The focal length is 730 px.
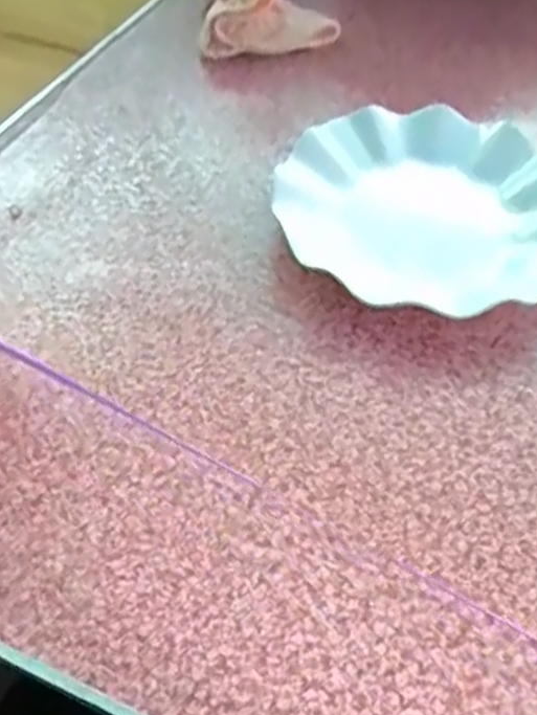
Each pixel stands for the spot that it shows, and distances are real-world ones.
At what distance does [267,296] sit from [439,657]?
0.695ft

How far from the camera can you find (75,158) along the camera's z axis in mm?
490

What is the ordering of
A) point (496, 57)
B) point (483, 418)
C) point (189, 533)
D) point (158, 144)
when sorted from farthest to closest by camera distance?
point (496, 57)
point (158, 144)
point (483, 418)
point (189, 533)

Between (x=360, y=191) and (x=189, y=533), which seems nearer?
(x=189, y=533)

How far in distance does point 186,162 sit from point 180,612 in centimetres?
30.4

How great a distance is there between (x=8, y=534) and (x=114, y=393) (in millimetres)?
88

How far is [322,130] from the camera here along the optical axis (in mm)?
471

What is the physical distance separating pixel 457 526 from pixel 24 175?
346 mm

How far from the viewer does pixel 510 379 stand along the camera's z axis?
0.378 metres

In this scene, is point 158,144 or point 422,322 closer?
point 422,322

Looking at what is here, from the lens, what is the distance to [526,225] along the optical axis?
43.5 cm

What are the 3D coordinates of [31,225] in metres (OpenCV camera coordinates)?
(-0.144, -0.080, 0.449)

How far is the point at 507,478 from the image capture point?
0.339 metres

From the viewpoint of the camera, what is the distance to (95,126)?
517mm

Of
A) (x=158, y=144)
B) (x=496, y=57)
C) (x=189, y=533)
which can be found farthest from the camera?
(x=496, y=57)

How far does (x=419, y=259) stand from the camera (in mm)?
414

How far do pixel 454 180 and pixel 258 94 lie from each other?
0.166m

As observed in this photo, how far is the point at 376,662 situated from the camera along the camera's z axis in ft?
0.933

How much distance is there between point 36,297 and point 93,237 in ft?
0.186

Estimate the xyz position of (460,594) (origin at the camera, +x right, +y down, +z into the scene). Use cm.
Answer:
(8.2, 10.1, 30.3)

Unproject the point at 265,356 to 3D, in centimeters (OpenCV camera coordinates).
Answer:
(-0.2, 0.0, 38.6)

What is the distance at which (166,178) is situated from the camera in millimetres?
480

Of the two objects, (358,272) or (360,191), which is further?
(360,191)
